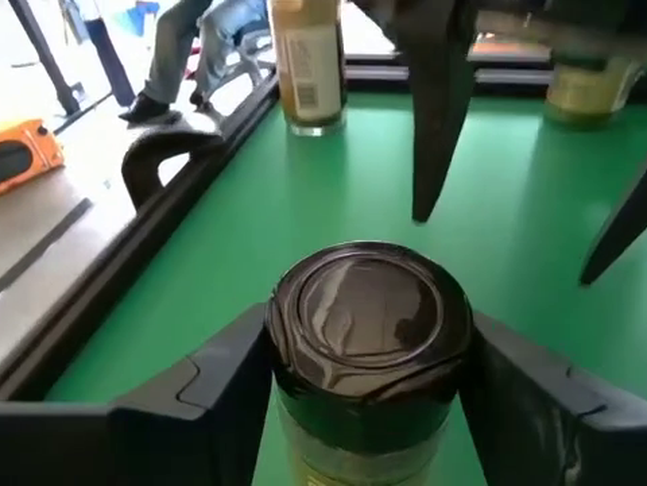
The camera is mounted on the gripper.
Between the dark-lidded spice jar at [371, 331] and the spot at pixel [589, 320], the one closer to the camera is the dark-lidded spice jar at [371, 331].
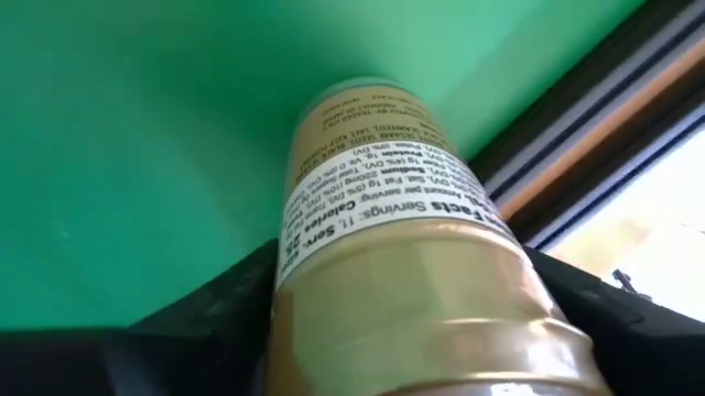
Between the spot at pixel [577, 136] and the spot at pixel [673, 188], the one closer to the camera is the spot at pixel [577, 136].
